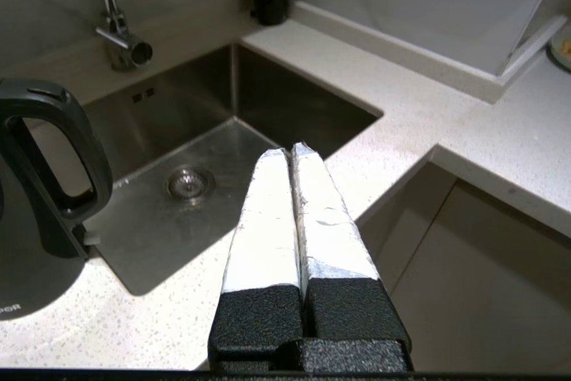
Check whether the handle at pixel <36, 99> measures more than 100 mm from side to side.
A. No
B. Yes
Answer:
A
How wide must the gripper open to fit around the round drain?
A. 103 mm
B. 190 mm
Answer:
A
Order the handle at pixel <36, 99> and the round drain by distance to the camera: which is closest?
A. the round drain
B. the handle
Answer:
B
